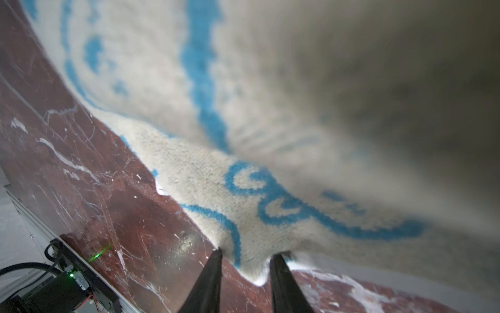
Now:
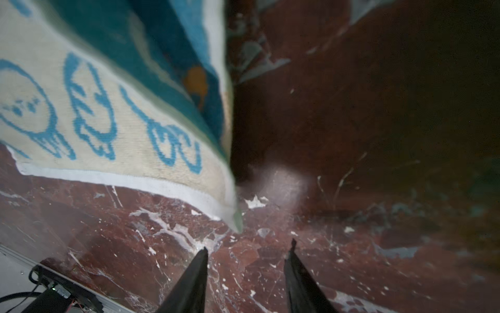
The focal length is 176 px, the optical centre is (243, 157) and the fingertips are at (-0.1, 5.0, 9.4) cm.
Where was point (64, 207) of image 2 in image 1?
[154, 207]
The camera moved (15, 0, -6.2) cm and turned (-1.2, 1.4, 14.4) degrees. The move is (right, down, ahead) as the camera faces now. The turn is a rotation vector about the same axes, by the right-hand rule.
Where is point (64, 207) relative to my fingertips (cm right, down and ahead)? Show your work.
Match in image 1: (154, 207)
Lens distortion: small
Corrected for the turn = (154, 207) rotated by (1.2, -1.4, -14.4) degrees = (164, 225)
Parallax in x = 164 − 64 = 100 px
Pixels from centre = 164 − 243 = -79 px
Depth = (focal length × move right − pixels from centre × move ahead) ÷ parallax = (176 × 15 − (-79) × (-6.2)) ÷ 100 = (2640 − 489.8) ÷ 100 = 2150.2 ÷ 100 = 21.5 cm
Right of the camera ≈ -22.0 cm
Down from the camera ≈ 5.7 cm
From the fingertips = (right, down, depth) − fingertips = (-22.0, 5.7, 21.5) − (-0.1, 5.0, 9.4) = (-21.9, 0.7, 12.1) cm
Between the fingers? no
